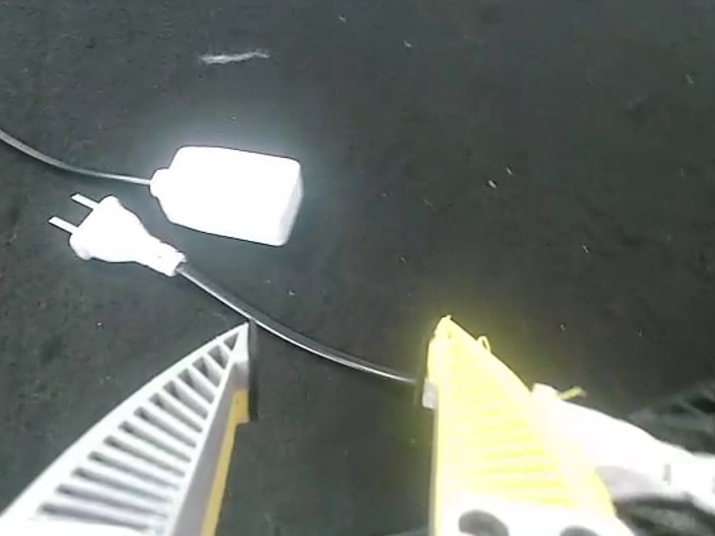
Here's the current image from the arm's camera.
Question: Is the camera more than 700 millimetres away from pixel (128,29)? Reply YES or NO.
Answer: NO.

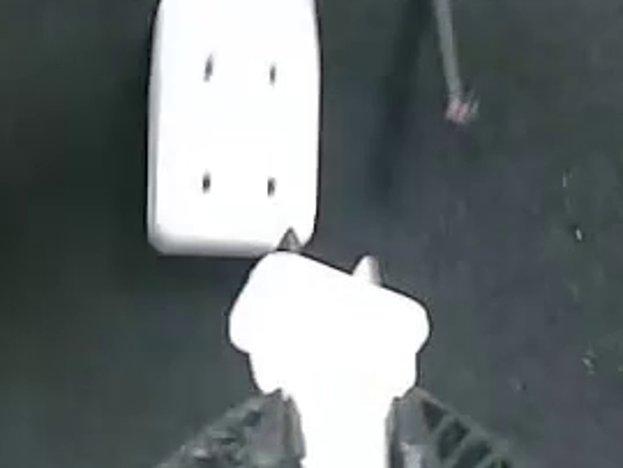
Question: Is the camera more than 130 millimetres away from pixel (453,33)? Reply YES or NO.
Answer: YES.

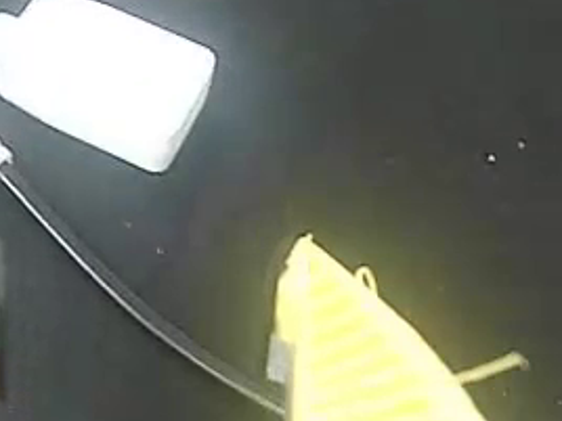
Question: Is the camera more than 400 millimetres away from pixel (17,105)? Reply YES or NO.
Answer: NO.

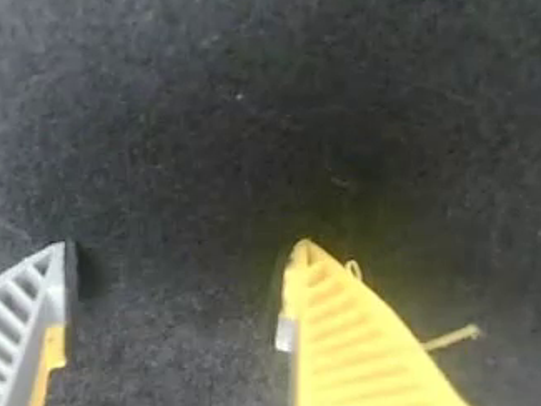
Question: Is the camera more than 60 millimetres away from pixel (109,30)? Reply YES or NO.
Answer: YES.

